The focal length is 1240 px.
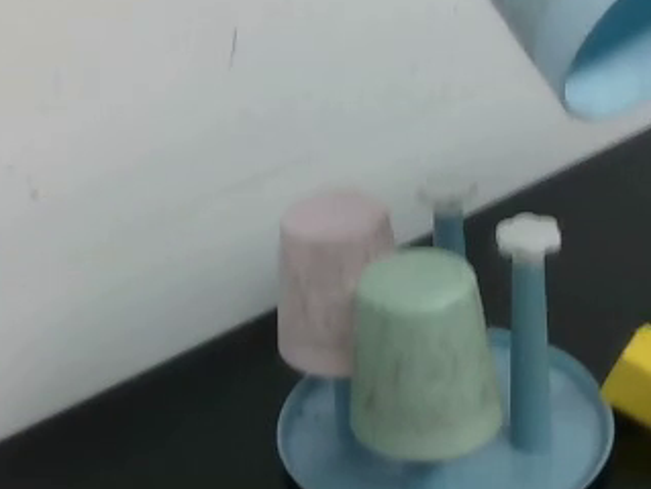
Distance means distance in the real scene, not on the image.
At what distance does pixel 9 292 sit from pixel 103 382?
10.2cm

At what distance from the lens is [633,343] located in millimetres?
738

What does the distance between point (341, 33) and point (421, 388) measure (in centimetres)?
31.5

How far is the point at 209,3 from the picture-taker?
752 millimetres

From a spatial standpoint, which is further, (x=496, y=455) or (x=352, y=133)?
(x=352, y=133)

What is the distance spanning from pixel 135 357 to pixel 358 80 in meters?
0.243

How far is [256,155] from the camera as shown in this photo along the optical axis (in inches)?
32.31

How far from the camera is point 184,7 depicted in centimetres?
74.2

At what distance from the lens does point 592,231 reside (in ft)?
3.124

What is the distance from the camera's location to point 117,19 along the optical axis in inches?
28.11

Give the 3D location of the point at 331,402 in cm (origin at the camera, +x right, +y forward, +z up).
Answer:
(0.4, 75.3, -9.7)

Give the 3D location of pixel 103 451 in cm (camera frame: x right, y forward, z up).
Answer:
(-13.3, 73.7, -12.4)

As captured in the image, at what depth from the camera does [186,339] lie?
2.742ft

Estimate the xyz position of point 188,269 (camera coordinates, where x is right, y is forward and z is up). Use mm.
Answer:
(-90, 816, -17)

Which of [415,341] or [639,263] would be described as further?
[639,263]

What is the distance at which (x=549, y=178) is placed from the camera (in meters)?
1.044

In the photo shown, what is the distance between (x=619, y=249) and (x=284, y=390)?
295 millimetres

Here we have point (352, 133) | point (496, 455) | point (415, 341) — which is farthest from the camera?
point (352, 133)

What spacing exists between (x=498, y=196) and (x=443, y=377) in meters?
0.433

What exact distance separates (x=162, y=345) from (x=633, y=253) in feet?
1.160

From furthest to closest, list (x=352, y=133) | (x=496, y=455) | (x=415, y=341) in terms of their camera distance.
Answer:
(x=352, y=133) > (x=496, y=455) > (x=415, y=341)

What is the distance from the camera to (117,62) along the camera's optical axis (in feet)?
2.376

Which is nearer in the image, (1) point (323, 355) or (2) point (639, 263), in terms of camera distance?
(1) point (323, 355)
